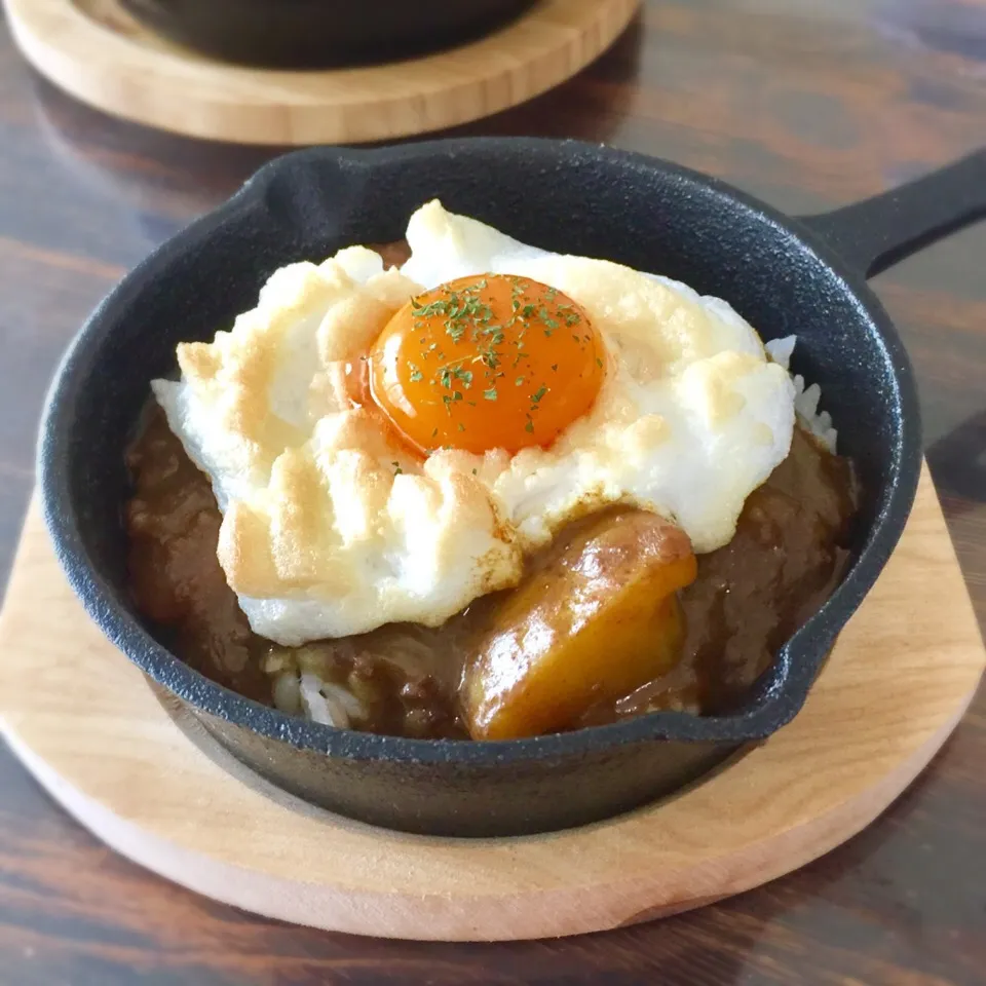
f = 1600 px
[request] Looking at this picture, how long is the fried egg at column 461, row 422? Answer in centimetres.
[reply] 10.8cm
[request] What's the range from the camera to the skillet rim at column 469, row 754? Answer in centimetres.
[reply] 25.1cm
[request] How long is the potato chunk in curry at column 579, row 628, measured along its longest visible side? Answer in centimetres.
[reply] 4.9cm
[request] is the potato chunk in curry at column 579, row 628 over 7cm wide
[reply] no
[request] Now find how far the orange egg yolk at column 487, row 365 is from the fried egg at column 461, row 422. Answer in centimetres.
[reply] 1.1cm
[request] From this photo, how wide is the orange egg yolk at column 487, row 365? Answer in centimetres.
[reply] 4.3cm
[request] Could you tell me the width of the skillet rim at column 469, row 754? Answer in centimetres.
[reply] 14.7cm
